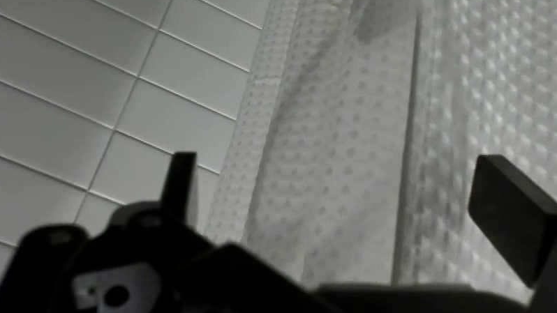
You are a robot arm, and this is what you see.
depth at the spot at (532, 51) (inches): 9.1
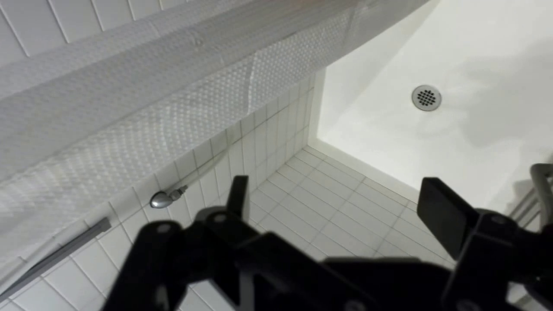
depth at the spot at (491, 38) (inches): 40.9
